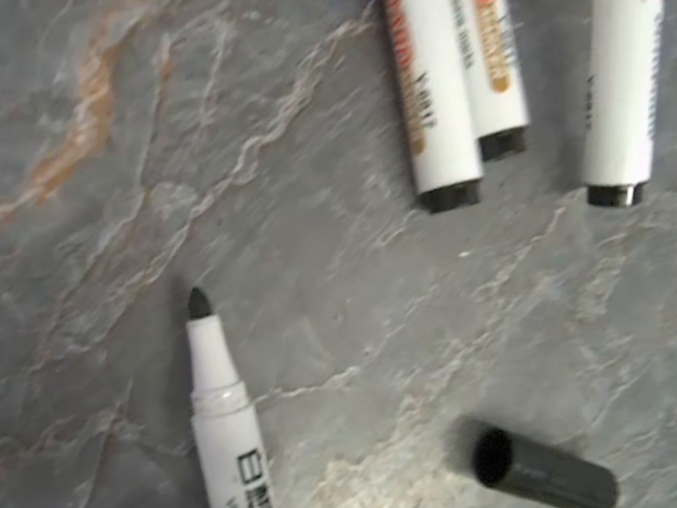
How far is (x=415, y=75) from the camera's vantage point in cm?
14.9

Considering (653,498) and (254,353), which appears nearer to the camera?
(254,353)

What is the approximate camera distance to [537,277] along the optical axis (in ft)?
0.563

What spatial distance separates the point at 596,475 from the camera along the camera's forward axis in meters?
0.161

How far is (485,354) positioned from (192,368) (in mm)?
75

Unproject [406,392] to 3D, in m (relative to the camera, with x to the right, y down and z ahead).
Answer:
(0.016, 0.032, 0.154)

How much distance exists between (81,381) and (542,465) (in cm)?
10.8

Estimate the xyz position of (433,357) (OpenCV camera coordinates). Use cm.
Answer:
(2.2, 2.4, 15.8)

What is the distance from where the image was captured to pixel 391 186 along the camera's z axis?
15.7 cm

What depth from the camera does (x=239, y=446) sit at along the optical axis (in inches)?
4.89

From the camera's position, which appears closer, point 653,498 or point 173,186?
point 173,186

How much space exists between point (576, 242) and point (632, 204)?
0.016 meters

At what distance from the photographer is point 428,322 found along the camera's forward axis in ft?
0.519

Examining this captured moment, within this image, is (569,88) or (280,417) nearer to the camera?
(280,417)

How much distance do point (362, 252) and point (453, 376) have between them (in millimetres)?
38

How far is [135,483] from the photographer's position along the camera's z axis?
0.127 metres

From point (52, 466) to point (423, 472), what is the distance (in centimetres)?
8.8

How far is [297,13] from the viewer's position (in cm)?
15.0

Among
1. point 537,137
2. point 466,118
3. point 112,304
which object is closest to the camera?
point 112,304

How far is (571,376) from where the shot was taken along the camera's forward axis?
0.174 metres

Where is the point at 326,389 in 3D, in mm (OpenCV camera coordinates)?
(-3, 30, 146)

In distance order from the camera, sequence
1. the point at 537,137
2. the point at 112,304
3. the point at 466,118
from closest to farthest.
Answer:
the point at 112,304
the point at 466,118
the point at 537,137

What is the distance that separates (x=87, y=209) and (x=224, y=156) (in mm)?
32
